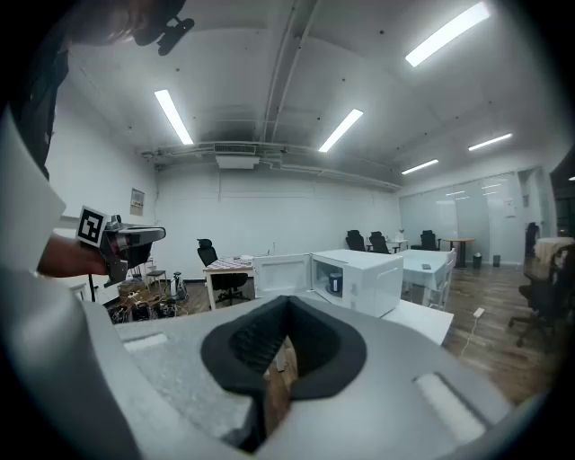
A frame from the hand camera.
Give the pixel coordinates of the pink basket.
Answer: I don't see a pink basket.
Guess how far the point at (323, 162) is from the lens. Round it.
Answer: 13 ft
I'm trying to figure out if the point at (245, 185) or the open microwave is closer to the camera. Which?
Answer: the open microwave
